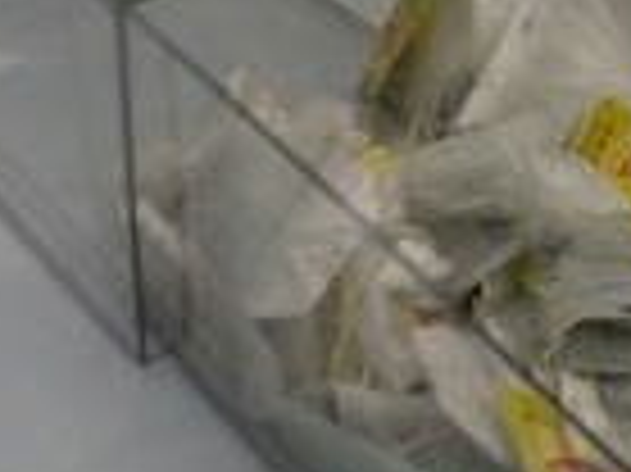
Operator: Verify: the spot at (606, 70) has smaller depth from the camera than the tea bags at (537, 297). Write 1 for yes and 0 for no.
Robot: 0
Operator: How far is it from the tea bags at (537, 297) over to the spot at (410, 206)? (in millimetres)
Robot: 34 millimetres
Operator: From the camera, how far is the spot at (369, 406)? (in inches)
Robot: 7.7 inches
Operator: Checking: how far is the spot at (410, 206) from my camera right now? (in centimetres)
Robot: 21.5 centimetres
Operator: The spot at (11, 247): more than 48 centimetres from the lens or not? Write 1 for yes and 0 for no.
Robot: 0
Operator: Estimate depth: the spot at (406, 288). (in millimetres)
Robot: 183 millimetres
